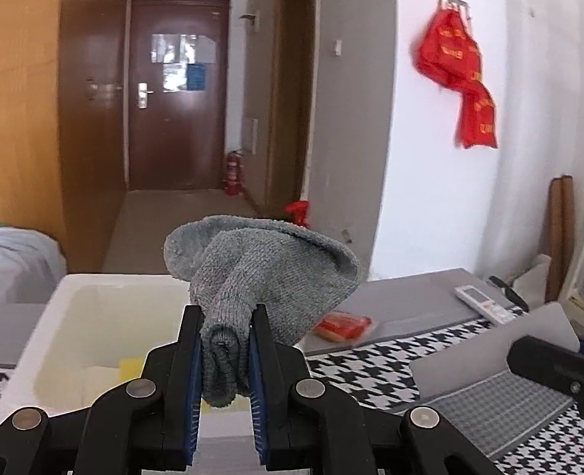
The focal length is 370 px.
### Determine the additional camera distance of pixel (185, 39) over pixel (53, 215). Report lengths in cm. Roughly is fine.
Approximately 207 centimetres.

### Determine the additional camera distance of pixel (135, 16) over pixel (281, 10). Report lengths in cm. Roughly is fine.
Approximately 55 centimetres.

### Determine the additional camera distance of pixel (273, 27) over pixel (50, 129). Report lengths in cm. Roughly is fine.
Approximately 155 centimetres.

### Is pixel (353, 244) in excess of 90 centimetres from the lens? True or false?
True.

